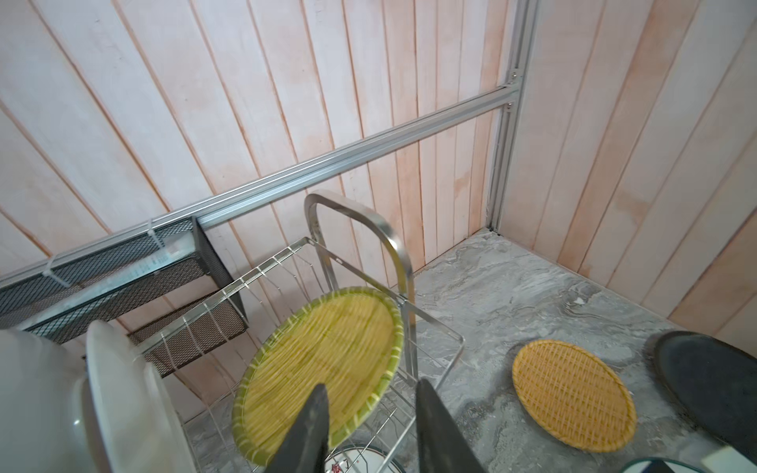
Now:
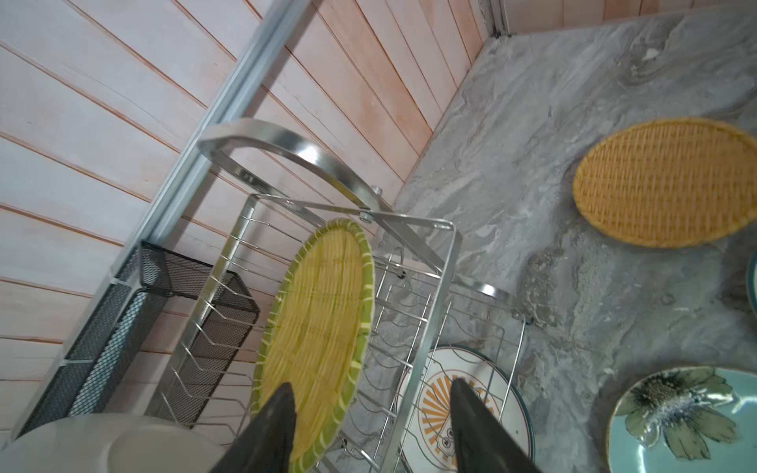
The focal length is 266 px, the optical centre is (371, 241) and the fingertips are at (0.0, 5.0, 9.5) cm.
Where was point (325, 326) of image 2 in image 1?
[334, 362]
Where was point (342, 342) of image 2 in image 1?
[354, 380]
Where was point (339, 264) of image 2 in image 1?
[363, 321]
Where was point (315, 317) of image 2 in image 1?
[324, 351]
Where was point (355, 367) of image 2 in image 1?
[374, 398]
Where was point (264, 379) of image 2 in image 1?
[253, 381]
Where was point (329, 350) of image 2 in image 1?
[336, 382]
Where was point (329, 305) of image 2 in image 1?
[343, 347]
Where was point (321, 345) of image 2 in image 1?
[326, 376]
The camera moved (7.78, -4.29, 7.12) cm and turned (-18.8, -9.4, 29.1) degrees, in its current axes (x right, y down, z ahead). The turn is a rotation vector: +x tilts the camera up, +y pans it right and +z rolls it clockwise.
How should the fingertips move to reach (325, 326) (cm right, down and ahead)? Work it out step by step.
Match in image 1: (334, 362)
Lens distortion: small
Without the rotation = (334, 362) rotated by (18.8, 9.4, -29.1) degrees = (415, 263)
Shift in x = 415 - 325 = 90 px
Pixels from centre = 415 - 371 = 44 px
Depth = (focal length · move right - pixels from centre · move ahead) / shift = (266 · 7.78 - 44 · 7.12) / 90 = (2069.48 - 313.28) / 90 = 1756.2 / 90 = 19.5 cm
Right of the camera ≈ -3.4 cm
Down from the camera ≈ 5.9 cm
Offset = (right, down, depth) - fingertips = (-3.4, 5.9, 19.5) - (0.0, 5.0, 9.5) = (-3.4, 0.9, 10.0) cm
Between the fingers? no
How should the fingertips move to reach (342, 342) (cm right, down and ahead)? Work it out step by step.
Match in image 1: (354, 380)
Lens distortion: small
Without the rotation = (354, 380) rotated by (18.8, 9.4, -29.1) degrees = (439, 268)
Shift in x = 439 - 342 = 97 px
Pixels from centre = 439 - 371 = 68 px
Depth = (focal length · move right - pixels from centre · move ahead) / shift = (266 · 7.78 - 68 · 7.12) / 97 = (2069.48 - 484.16) / 97 = 1585.32 / 97 = 16.3 cm
Right of the camera ≈ -1.8 cm
Down from the camera ≈ 5.8 cm
Offset = (right, down, depth) - fingertips = (-1.8, 5.8, 16.3) - (0.0, 5.0, 9.5) = (-1.8, 0.8, 6.8) cm
Between the fingers? no
